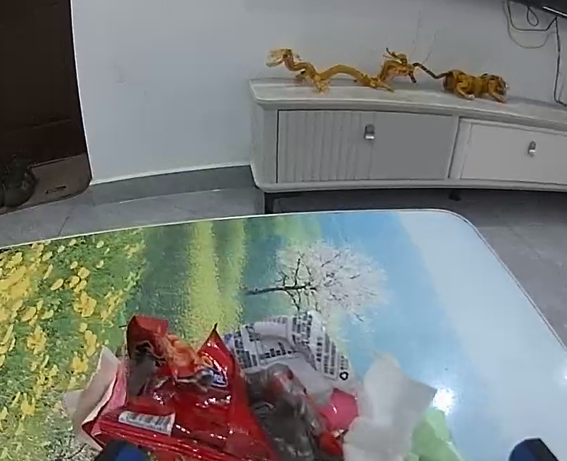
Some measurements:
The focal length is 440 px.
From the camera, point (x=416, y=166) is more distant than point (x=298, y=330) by 1.13 meters.
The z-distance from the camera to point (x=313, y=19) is 1.35 meters.
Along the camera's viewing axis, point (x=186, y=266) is 0.40 meters out.
